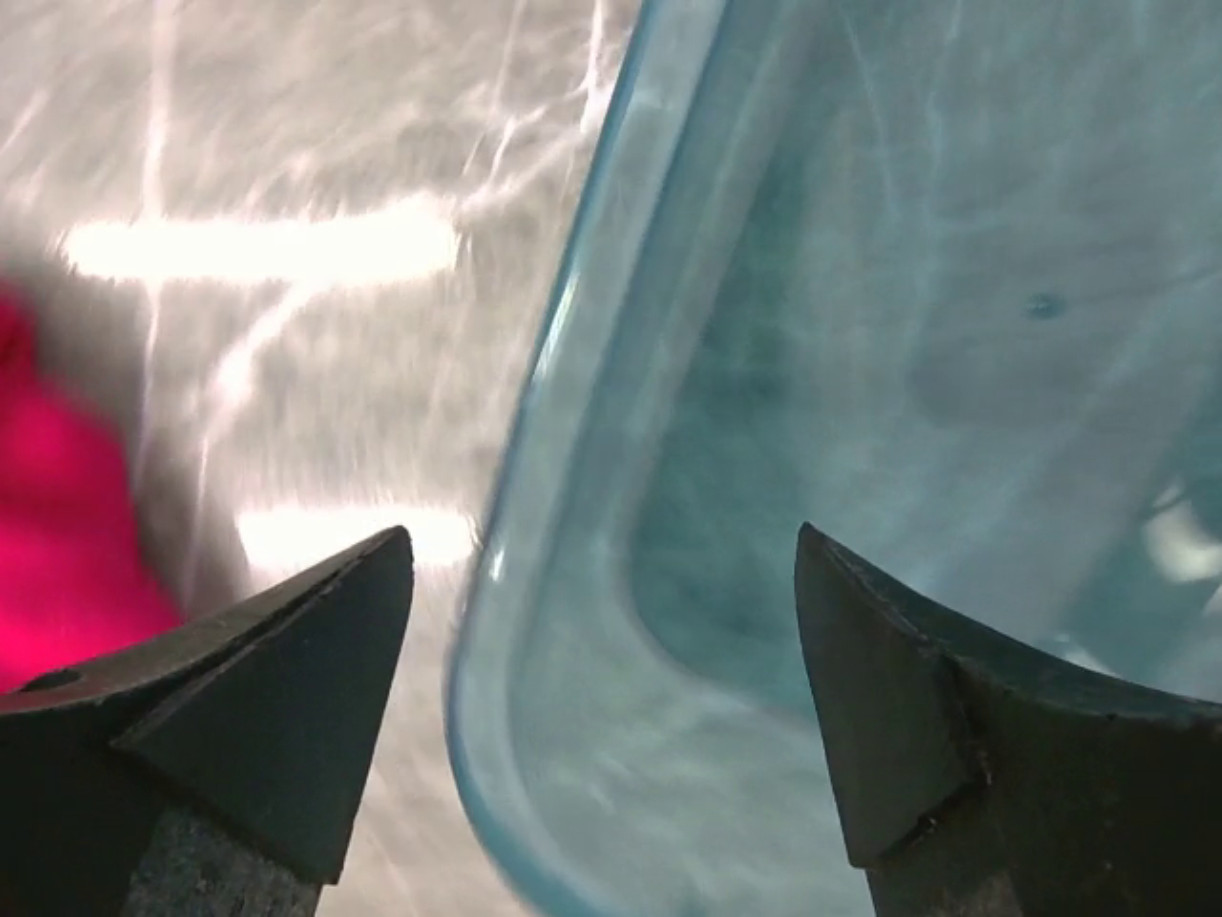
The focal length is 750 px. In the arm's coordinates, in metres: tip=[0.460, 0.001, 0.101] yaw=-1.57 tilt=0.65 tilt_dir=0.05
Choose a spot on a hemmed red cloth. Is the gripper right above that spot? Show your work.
Hemmed red cloth: pixel (83, 600)
Going straight down, the gripper lands at: (621, 454)
Gap right in the image ≈ -0.148 m
Gap up in the image ≈ -0.034 m
Image right, in the arm's axes = (cos(yaw), sin(yaw)) = (cos(-1.57), sin(-1.57)) = (0.001, -1.000)
Image up, in the arm's axes = (-sin(yaw), cos(yaw)) = (1.000, 0.001)
Move = gap right · image right + gap up · image up = -0.148 · (0.001, -1.000) + (-0.034) · (1.000, 0.001) = (-0.034, 0.148) m
New position = tip + move = (0.460, 0.001) + (-0.034, 0.148) = (0.426, 0.149) m
Distance to move = √((-0.034)² + 0.148²) = 0.152 m
Lined up (within 0.02 m)? 0.152 ≥ 0.02, so no
